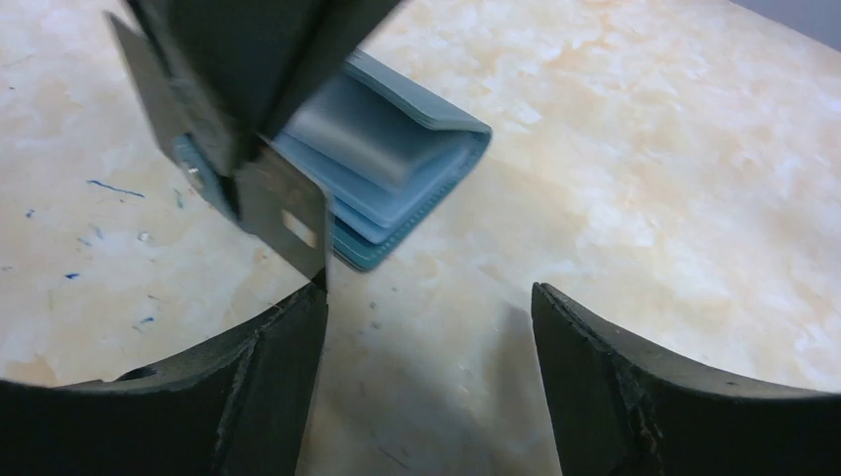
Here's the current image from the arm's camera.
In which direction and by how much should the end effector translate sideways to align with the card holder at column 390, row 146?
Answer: left by 1.4 cm
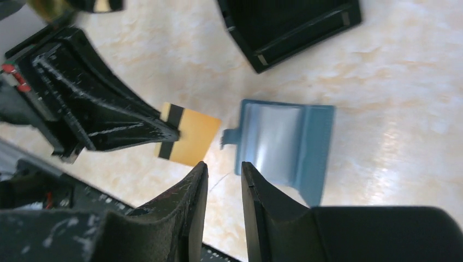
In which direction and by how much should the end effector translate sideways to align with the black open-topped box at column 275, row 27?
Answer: right by 5.9 cm
